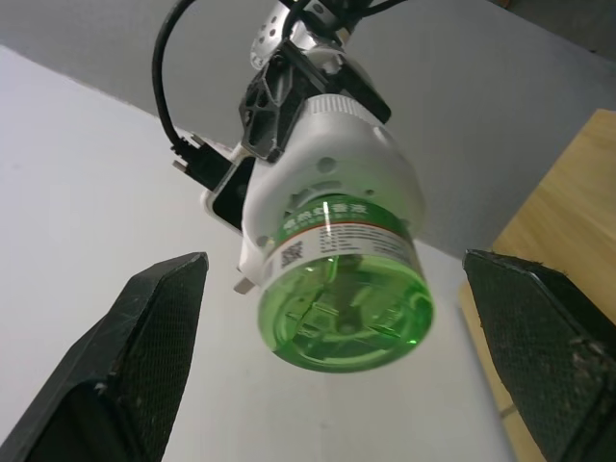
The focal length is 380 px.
Question: Give me the depth of the point at 151,271. In centimetres, please.
Answer: 8.1 cm

Question: Give me the depth of the point at 345,177. In centimetres, please.
Answer: 12.2 cm

Question: Give me the depth of the point at 499,265. In centimetres, please.
Answer: 8.7 cm

Question: Give me the depth of the point at 532,203. In centimetres, please.
Answer: 47.9 cm

